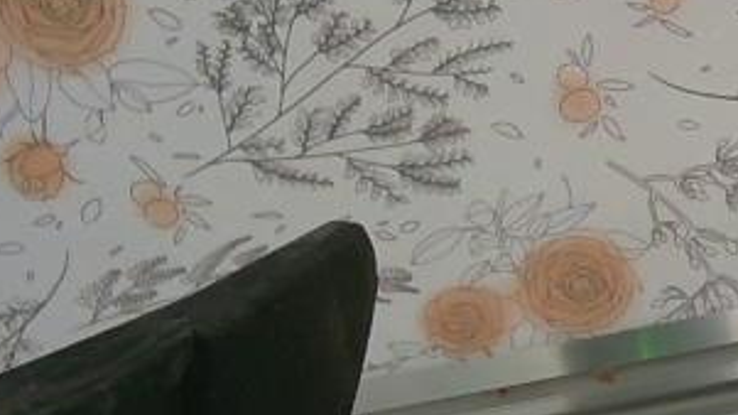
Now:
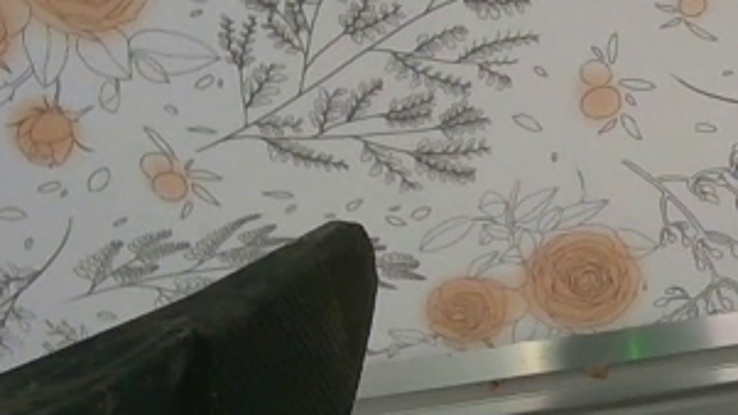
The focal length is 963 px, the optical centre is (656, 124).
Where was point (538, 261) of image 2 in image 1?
[530, 268]
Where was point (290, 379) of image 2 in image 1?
on the gripper
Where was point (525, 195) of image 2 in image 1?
[512, 202]
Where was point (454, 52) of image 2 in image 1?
[429, 64]
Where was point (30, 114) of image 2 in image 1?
[20, 150]
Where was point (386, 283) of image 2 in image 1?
[381, 297]
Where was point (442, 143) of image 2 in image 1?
[425, 156]
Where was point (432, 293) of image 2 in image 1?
[428, 305]
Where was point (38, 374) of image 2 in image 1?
on the gripper
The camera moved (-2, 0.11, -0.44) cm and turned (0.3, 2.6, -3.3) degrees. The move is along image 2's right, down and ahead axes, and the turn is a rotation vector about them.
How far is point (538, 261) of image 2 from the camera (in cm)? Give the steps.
Same point in image 1: (530, 268)
Lens distortion: small
With the camera's turn undone = (530, 268) rotated by (-0.3, -2.6, 3.3) degrees = (477, 265)
Shift in x = 477 - 538 = -61 px
Pixels from centre = 477 - 656 = -179 px
Depth = (focal length × move right - pixels from centre × move ahead) / shift = (963 × (-2) - (-179) × (-0.44)) / (-61) = (-1926 - 78.76) / (-61) = -2004.76 / (-61) = 32.9 cm
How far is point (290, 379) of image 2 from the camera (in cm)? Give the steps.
Same point in image 1: it moves with the camera, so can't triangulate
Estimated depth ≈ 11.3 cm
